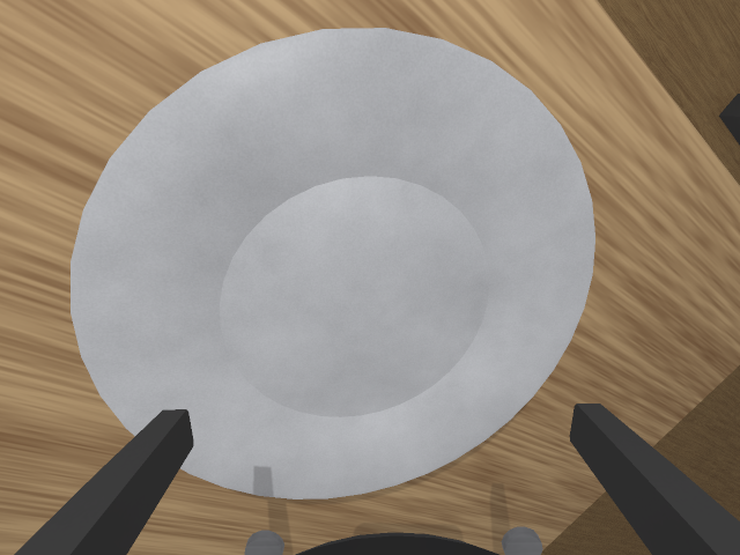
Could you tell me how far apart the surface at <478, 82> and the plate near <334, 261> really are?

8.9 cm

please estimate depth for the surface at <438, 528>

28.1 cm

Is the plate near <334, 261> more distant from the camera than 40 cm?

No

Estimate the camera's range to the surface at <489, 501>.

28.1 cm

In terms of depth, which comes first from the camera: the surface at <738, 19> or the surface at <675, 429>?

The surface at <738, 19>

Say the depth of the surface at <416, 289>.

17.9 cm

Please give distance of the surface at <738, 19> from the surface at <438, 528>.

161.8 cm

